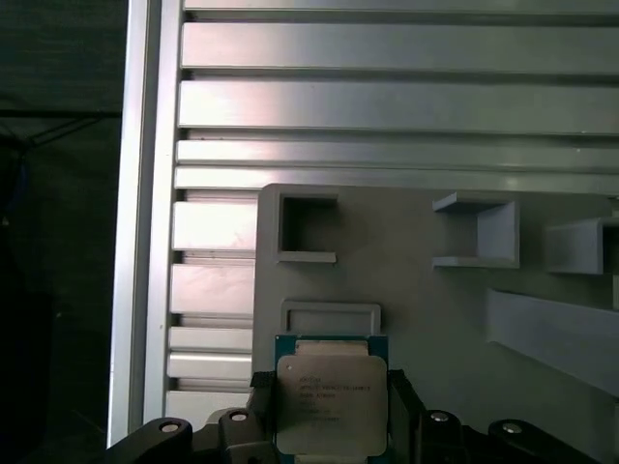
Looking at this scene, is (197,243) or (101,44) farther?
(101,44)

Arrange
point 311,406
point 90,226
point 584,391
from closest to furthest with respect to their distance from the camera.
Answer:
point 311,406, point 584,391, point 90,226

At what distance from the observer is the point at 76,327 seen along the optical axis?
1.094m

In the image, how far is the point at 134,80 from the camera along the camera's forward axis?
0.251 m

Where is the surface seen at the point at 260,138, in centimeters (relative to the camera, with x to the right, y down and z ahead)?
(-3.0, -6.3, 24.9)

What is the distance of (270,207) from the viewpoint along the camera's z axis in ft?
0.777

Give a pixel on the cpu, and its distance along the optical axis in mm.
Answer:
(332,402), 147 mm

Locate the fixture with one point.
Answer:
(406,280)

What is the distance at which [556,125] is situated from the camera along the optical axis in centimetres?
24.3

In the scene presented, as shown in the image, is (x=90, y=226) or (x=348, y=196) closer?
(x=348, y=196)

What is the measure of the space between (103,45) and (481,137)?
1.298 meters

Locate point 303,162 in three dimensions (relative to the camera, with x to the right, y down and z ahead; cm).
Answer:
(-0.3, -4.7, 24.7)

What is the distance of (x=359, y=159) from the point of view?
0.246m

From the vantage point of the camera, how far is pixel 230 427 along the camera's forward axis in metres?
0.102

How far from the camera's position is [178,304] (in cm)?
24.3

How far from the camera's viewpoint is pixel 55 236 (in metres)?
1.117

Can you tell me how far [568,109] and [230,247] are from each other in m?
0.233

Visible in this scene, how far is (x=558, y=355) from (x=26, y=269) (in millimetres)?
1329

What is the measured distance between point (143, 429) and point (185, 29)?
244mm
